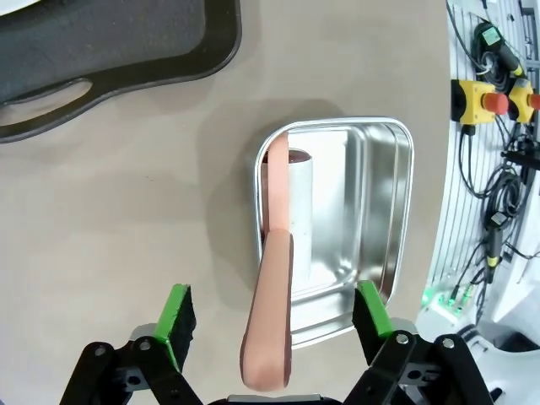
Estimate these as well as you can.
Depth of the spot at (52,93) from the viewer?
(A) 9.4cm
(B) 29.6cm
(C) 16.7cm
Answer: C
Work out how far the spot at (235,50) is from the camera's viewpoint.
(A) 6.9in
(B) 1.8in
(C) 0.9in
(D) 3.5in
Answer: A
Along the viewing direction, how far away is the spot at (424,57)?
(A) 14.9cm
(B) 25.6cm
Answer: B
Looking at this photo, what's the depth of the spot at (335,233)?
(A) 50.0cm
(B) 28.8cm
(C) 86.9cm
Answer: B
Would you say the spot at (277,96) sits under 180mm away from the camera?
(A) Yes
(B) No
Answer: B
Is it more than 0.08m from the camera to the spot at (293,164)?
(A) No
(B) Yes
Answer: B
